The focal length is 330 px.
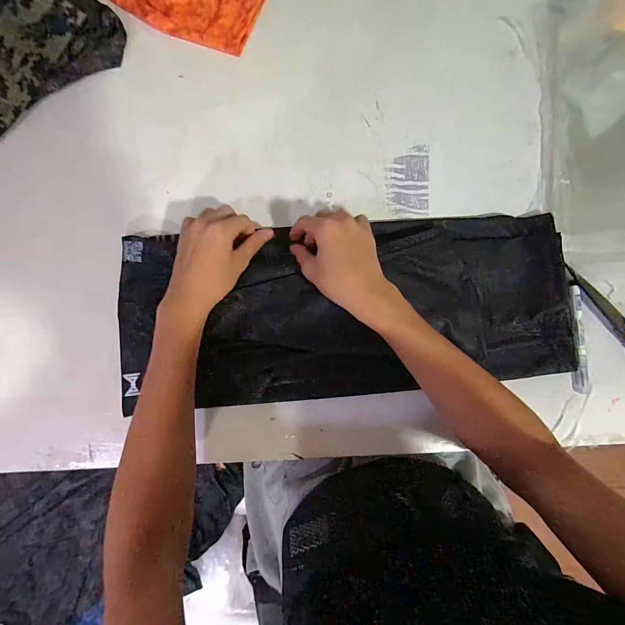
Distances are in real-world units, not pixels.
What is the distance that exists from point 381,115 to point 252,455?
1.530 feet

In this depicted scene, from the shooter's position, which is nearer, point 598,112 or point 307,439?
point 307,439

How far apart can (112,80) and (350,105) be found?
31.4 cm

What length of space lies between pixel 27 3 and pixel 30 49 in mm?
51

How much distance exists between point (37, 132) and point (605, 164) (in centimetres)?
103.2

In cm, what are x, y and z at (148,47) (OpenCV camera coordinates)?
(-21.7, -34.9, 43.6)

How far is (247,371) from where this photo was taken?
39.4 centimetres

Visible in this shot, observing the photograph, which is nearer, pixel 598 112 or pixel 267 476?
pixel 267 476

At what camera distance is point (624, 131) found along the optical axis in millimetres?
666

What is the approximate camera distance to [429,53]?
1.480 ft

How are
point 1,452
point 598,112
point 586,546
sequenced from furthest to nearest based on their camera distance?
1. point 598,112
2. point 1,452
3. point 586,546

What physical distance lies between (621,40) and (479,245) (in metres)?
0.665

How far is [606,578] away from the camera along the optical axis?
0.843ft

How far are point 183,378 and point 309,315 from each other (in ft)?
0.508

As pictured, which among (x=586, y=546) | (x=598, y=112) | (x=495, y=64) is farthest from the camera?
(x=598, y=112)

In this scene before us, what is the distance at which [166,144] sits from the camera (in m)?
0.430

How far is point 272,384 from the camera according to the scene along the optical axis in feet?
1.301

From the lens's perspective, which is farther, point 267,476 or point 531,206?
point 267,476

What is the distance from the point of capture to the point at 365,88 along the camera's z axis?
0.443 metres

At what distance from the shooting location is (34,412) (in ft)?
1.383

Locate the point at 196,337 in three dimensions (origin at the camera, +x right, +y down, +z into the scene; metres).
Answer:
(-0.119, 0.026, 0.340)

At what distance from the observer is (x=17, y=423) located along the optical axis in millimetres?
414

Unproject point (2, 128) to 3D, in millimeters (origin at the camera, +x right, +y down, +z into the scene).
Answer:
(-391, -233, 418)
